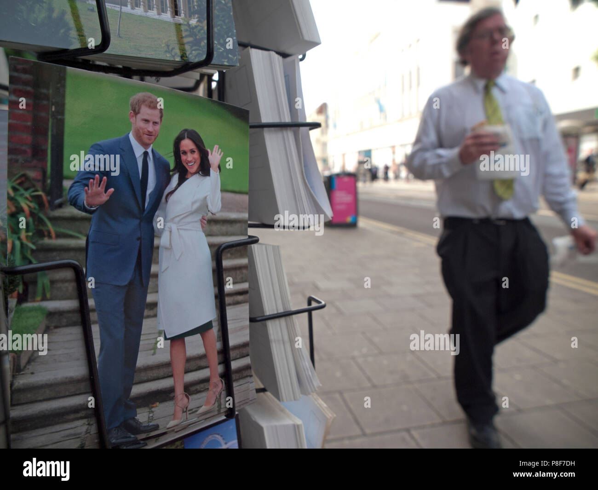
Find the distance between the eyeglasses and the camera. In metres, please.
I'd say 2.08 m.
What distance separates the black leather shoe near column 482, row 435 from the camera in metres?
2.79 m from the camera.
Please tell me the depth of the yellow patterned tie as seen from the camera. In metres, please.
Maybe 2.41 m.
Depth reading at the spot at pixel column 71, row 100 in metres?
About 1.13 m from the camera.
camera to the spot at pixel column 452, row 121 distance pls
In metres, please.
Close to 2.53 m.
Say the depth of the spot at pixel column 229, row 214. In metres, please.
It's about 1.27 m away.
Tell me the distance between the eyeglasses near column 497, row 31 and the black leather shoe near column 482, row 435. In metres, please.
Close to 1.58 m.
